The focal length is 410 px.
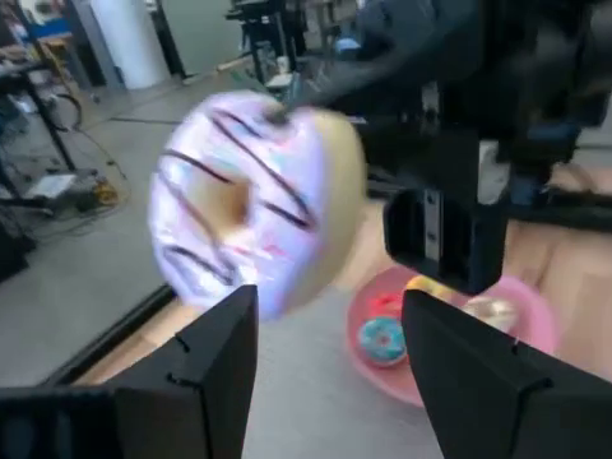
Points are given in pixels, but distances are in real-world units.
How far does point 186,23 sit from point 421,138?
525.7 centimetres

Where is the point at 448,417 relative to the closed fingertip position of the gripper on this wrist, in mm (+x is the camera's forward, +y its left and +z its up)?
(-30, -20, -16)

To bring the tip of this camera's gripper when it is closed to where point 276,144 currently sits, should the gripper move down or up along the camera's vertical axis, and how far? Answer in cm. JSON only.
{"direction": "up", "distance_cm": 4.6}

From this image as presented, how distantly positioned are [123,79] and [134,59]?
326 millimetres

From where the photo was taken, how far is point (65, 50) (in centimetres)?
411.0

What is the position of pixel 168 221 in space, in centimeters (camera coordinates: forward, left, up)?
(13.5, 4.5, 0.3)

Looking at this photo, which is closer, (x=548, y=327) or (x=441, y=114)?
(x=441, y=114)

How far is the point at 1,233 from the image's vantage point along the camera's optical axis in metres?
2.545

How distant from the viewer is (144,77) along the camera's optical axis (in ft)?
16.715

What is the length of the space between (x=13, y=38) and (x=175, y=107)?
1.752m

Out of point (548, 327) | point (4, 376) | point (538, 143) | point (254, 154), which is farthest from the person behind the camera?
point (4, 376)

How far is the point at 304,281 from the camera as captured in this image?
0.401 feet

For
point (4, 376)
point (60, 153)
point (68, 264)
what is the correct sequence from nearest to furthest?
point (4, 376), point (68, 264), point (60, 153)

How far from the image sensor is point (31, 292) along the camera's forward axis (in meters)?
2.382

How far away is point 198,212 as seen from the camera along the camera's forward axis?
133 millimetres

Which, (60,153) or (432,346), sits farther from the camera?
(60,153)

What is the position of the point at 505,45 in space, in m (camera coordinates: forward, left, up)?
(0.154, -0.074, 0.068)

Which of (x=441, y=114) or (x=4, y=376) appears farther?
(x=4, y=376)

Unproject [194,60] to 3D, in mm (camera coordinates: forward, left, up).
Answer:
(4898, 1332, 2012)

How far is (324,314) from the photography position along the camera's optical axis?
0.525m

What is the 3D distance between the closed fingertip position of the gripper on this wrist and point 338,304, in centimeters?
43.5

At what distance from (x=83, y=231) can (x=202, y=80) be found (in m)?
2.906

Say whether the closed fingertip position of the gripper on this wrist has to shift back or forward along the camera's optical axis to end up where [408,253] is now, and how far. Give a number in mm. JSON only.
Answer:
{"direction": "forward", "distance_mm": 127}

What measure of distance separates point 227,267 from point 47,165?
4212 millimetres

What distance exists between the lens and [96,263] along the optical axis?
2.568m

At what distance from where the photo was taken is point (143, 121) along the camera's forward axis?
16.437ft

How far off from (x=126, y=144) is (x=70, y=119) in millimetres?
580
